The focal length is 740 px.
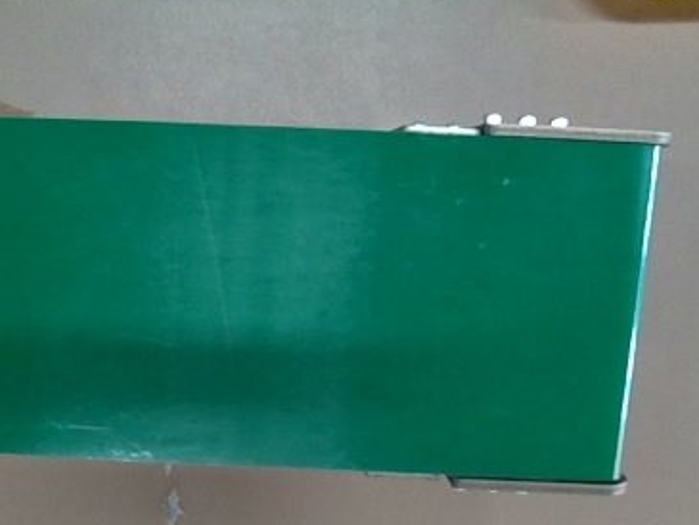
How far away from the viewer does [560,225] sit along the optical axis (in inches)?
13.07

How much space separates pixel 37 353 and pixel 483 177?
20.6 centimetres

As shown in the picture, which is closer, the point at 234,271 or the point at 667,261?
the point at 234,271

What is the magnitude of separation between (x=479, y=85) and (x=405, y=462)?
0.630 feet

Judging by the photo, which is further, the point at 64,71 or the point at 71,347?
the point at 64,71

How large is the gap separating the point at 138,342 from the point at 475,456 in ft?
0.52

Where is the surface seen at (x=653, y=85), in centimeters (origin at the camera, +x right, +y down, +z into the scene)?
(15.1, -8.8, 40.1)

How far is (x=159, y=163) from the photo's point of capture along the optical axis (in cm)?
30.7

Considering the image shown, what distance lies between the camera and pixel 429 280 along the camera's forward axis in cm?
32.6

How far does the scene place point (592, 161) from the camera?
13.02 inches

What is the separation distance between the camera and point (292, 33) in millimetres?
378

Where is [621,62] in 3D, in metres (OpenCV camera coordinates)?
(0.134, -0.099, 0.398)

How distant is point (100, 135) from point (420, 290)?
0.15 m

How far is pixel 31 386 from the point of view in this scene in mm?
308

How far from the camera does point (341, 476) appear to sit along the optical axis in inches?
15.88

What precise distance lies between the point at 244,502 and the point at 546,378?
0.18m

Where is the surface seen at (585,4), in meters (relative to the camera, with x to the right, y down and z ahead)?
(0.114, -0.126, 0.393)

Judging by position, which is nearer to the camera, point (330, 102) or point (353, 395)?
point (353, 395)

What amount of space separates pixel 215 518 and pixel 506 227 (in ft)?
0.73

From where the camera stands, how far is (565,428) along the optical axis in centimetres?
34.2

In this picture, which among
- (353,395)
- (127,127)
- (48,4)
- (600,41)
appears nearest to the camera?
(127,127)

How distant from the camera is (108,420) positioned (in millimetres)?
313

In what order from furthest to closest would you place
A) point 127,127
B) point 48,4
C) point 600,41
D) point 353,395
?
point 600,41 → point 48,4 → point 353,395 → point 127,127
